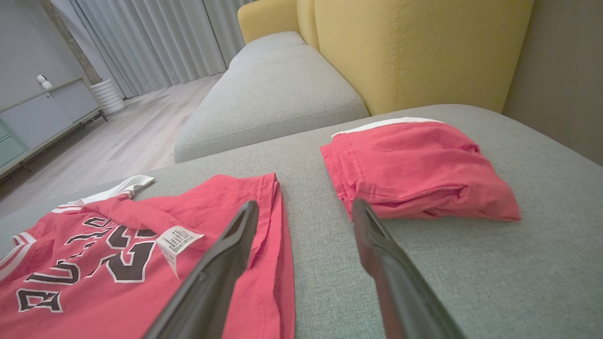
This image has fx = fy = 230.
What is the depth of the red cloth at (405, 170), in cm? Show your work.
Physical size ≈ 15.3 cm
Edges: (328, 170), (494, 171)
Size in pixels = √((494 - 328)² + (171 - 170)²) = 166 px
Distance from the camera = focal length × physical size / size in pixels = 230 × 15.3 / 166 = 21.2 cm
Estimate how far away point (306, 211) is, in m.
0.253
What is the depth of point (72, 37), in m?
2.436
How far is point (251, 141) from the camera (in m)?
0.616
